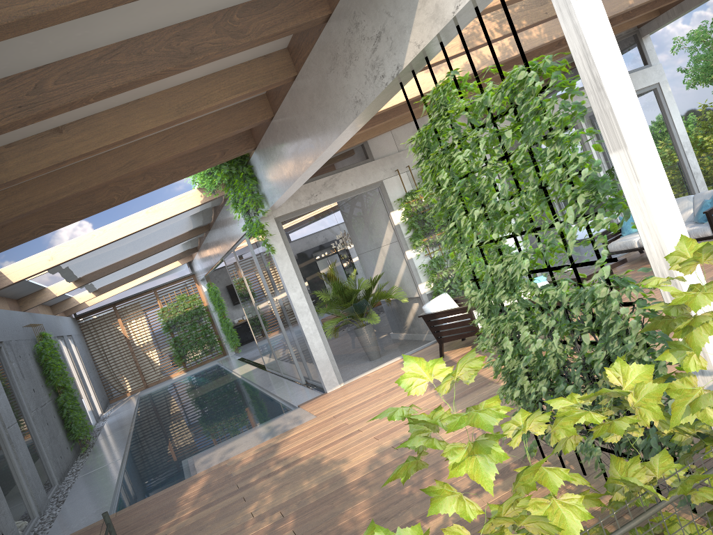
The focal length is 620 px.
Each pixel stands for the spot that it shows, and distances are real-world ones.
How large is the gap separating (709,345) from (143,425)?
1283 cm

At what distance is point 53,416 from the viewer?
11.3 metres

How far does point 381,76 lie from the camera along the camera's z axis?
4002 mm

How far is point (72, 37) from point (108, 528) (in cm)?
281

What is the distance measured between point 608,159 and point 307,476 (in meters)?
8.19

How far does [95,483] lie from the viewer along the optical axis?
355 inches

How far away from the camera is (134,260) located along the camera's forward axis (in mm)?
13531

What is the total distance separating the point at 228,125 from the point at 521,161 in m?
3.94

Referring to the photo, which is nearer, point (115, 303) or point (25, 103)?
point (25, 103)

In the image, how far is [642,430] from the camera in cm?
205

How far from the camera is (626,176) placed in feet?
8.29

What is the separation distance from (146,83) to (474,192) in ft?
7.36

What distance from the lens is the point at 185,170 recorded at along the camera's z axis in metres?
7.33

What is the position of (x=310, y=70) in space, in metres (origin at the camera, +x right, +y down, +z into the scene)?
(-0.37, -1.62, 5.06)

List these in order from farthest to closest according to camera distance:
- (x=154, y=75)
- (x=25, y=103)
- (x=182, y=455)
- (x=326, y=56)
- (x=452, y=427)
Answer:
(x=182, y=455), (x=326, y=56), (x=154, y=75), (x=25, y=103), (x=452, y=427)

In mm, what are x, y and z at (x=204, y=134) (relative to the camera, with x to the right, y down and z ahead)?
(-1543, -1352, 6262)

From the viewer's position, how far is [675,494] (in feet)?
5.29

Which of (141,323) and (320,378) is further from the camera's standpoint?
(141,323)

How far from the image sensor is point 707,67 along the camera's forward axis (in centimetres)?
1642

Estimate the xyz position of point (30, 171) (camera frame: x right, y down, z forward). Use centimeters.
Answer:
(-248, -74, 471)

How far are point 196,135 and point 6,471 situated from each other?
5052 millimetres

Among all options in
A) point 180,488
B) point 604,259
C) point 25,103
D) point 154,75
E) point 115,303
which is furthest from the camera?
point 115,303

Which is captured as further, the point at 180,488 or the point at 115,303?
the point at 115,303
